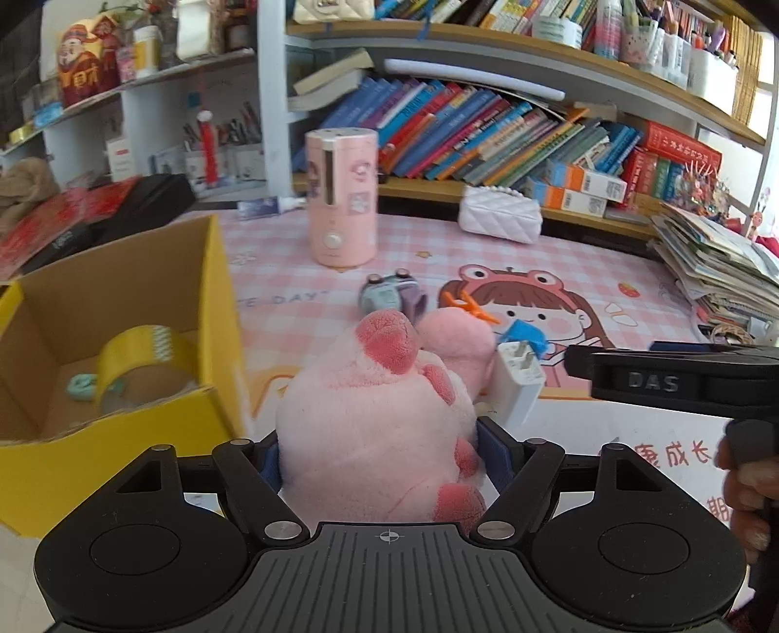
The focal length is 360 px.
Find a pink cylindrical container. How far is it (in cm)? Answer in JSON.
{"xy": [342, 155], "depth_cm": 34.7}
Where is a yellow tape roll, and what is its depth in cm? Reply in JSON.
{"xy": [158, 350], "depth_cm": 20.6}
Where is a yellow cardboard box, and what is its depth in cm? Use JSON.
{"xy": [169, 275], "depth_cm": 28.9}
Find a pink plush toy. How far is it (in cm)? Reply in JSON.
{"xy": [377, 427], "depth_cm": 10.3}
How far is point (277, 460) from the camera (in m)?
0.107
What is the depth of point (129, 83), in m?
0.486
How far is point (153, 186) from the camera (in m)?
0.572
